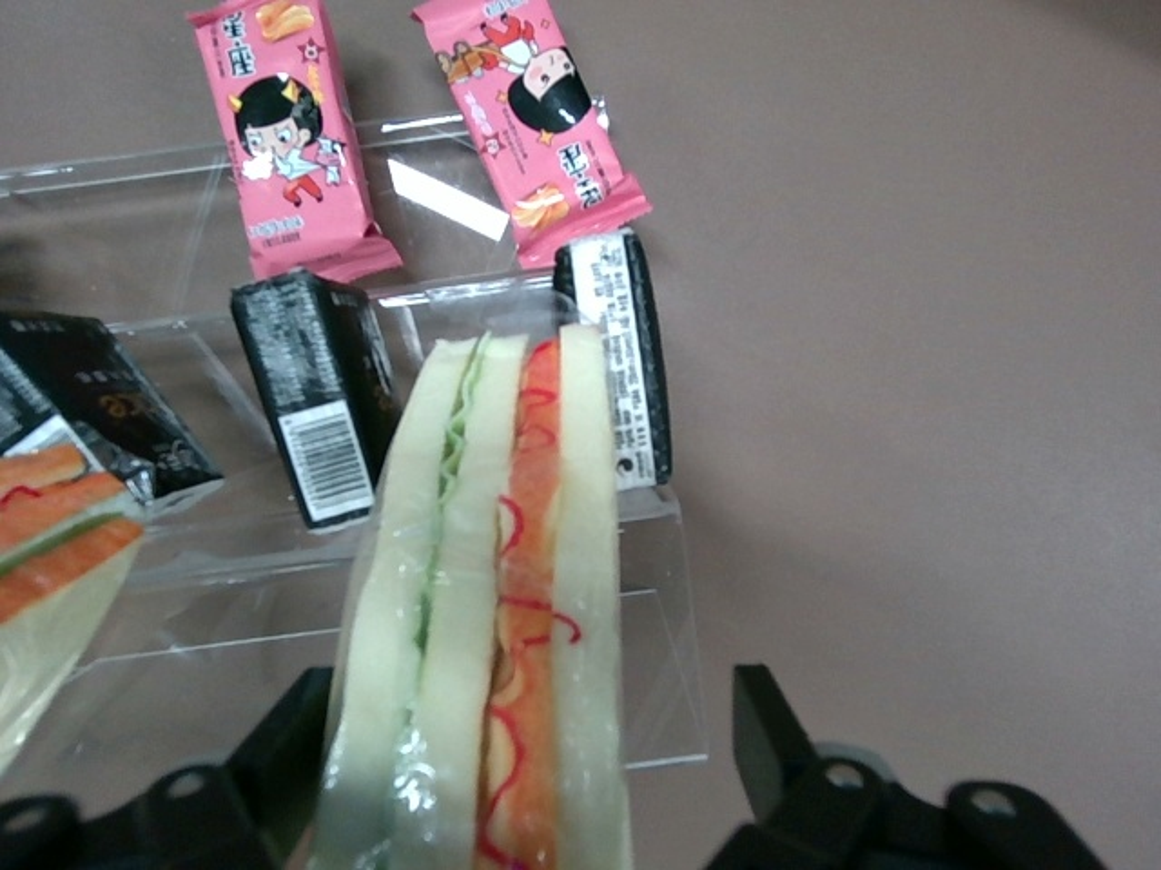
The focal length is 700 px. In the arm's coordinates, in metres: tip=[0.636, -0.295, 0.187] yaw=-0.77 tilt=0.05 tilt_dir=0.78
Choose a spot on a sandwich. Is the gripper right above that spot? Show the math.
Sandwich: at (490, 617)
Spot straight below the gripper: (544, 675)
Gap right in the picture: about -0.008 m
Gap up in the picture: about 0.020 m
Picture right, in the arm's axes = (cos(yaw), sin(yaw)) = (cos(-0.77), sin(-0.77)) = (0.718, -0.696)
Picture up, in the arm's axes = (-sin(yaw), cos(yaw)) = (0.696, 0.718)
Move = gap right * picture right + gap up * picture up = -0.008 * (0.718, -0.696) + 0.020 * (0.696, 0.718) = (0.008, 0.020) m
Target = tip + move = (0.636, -0.295) + (0.008, 0.020) = (0.644, -0.275) m
Distance to move = sqrt(0.008^2 + 0.020^2) = 0.022 m
Lined up (within 0.02 m)? 0.022 >= 0.02, so no
